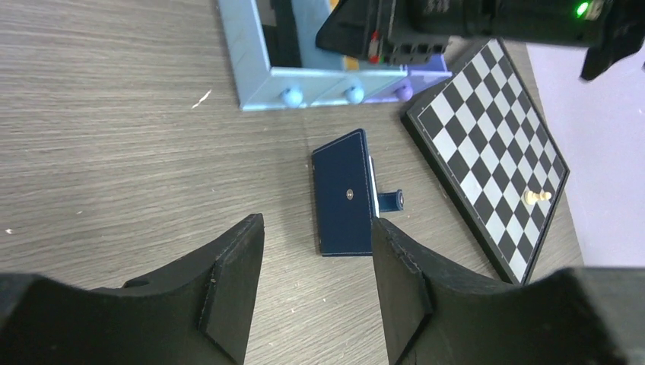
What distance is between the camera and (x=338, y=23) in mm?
268

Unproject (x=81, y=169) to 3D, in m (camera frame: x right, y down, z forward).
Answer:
(-0.169, -0.010, 0.228)

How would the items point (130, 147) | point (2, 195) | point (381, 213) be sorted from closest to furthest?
point (2, 195), point (130, 147), point (381, 213)

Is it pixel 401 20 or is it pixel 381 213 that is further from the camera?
pixel 381 213

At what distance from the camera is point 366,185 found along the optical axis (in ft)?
0.884

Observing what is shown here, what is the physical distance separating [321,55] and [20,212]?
262mm

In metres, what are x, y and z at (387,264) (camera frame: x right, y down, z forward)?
(0.022, 0.028, 0.112)

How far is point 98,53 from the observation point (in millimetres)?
246

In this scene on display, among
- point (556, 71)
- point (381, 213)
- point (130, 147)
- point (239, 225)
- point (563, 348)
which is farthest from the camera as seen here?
point (556, 71)

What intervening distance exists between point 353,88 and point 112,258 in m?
0.248

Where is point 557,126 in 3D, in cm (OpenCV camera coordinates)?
(47.7, -11.5, 66.2)

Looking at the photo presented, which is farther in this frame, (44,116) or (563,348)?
(44,116)

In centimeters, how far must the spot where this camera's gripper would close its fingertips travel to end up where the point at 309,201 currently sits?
17.5

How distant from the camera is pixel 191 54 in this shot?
0.937ft

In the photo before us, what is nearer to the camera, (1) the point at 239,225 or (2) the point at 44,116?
(1) the point at 239,225

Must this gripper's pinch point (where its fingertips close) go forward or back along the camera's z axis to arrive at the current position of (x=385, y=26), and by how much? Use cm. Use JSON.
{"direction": "forward", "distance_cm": 5.8}

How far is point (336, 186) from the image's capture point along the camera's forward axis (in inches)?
11.79

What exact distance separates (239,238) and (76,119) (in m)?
0.199

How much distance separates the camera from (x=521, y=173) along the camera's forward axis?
0.521m

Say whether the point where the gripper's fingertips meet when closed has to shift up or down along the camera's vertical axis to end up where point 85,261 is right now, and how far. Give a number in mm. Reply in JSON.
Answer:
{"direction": "down", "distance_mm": 35}

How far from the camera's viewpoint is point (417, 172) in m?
0.419

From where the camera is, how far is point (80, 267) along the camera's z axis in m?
0.218

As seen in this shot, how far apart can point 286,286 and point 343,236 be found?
0.225 ft

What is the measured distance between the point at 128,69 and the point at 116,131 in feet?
0.169

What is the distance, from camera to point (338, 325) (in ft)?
1.041

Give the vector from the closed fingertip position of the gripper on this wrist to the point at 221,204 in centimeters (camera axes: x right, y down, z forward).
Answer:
(-8.2, 0.0, 12.8)

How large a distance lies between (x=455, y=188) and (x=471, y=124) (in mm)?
109
